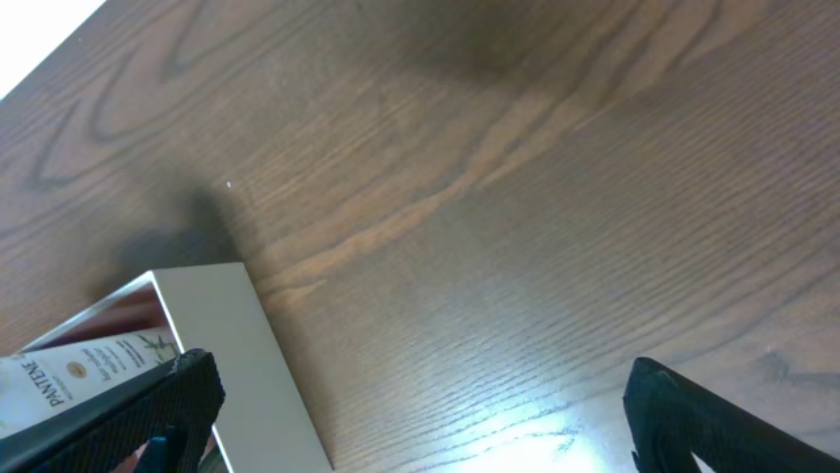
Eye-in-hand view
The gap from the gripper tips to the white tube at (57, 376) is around 25 cm.
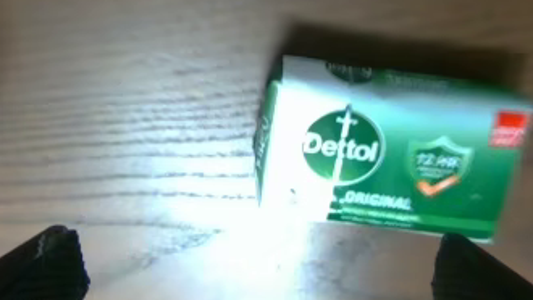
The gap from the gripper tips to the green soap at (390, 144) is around 10 cm.
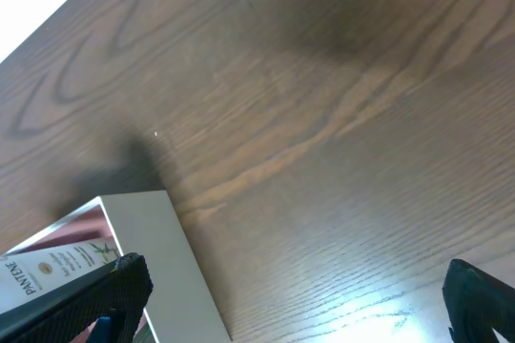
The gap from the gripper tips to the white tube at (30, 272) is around 25 cm.
